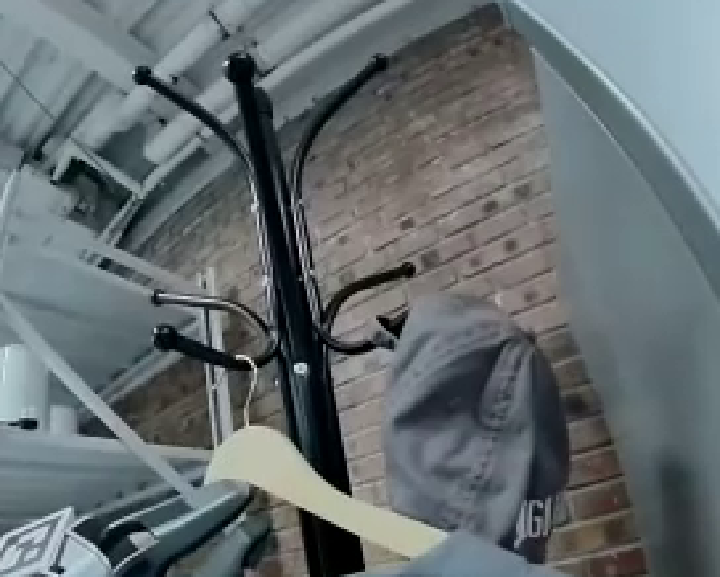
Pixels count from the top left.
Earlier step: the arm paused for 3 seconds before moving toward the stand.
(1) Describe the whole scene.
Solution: A black coat stand with curved, ball-tipped arms stands in front of a brick wall, with a grey cap and a pale clothes hanger on it. White shelving is on the left, and pipes run along the ceiling above. Part of the gripper shows at the lower left, and a smooth grey surface fills the right side.
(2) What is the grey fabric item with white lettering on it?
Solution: A cap
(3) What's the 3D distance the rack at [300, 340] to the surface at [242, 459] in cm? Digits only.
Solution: 12.8
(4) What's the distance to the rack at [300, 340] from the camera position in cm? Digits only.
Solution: 37.0
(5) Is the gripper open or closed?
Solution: Can't tell from this view
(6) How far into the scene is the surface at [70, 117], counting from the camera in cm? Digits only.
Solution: 152.0
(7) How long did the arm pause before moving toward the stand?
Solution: 3 seconds
